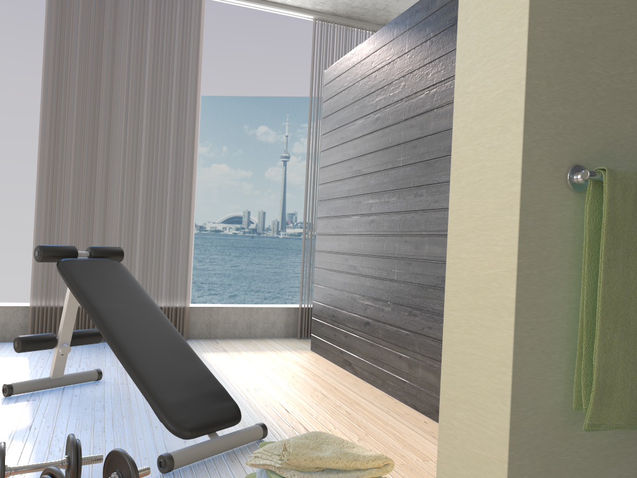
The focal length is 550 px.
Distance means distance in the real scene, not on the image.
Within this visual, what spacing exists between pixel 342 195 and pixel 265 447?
227 cm

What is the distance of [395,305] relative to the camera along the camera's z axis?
3031 mm

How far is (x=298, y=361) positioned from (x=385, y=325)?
91cm

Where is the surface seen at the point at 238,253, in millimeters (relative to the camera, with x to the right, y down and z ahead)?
(-5004, 915, 34533)

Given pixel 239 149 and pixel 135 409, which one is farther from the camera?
pixel 239 149

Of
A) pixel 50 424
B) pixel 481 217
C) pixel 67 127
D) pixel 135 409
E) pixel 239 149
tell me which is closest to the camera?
pixel 481 217

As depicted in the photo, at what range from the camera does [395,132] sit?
123 inches

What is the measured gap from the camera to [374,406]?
283cm

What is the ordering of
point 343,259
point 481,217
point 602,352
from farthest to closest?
point 343,259 → point 481,217 → point 602,352

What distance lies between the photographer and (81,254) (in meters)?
2.73

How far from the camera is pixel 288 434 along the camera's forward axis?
7.72 feet

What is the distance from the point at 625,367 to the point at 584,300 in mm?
124

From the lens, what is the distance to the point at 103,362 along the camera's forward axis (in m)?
3.49

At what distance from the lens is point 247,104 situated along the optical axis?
34.6 meters

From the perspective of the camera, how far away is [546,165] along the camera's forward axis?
0.92 m

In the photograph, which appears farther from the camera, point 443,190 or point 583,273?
point 443,190

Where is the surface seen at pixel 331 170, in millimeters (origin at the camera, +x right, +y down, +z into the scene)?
(97, -497, 3988)

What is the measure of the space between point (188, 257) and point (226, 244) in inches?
1210

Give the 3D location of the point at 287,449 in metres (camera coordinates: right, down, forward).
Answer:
(-0.09, 0.64, 1.66)

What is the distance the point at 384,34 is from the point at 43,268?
2.84 metres

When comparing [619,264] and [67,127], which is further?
[67,127]

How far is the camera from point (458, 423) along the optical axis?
1018mm

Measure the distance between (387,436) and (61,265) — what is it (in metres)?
1.66
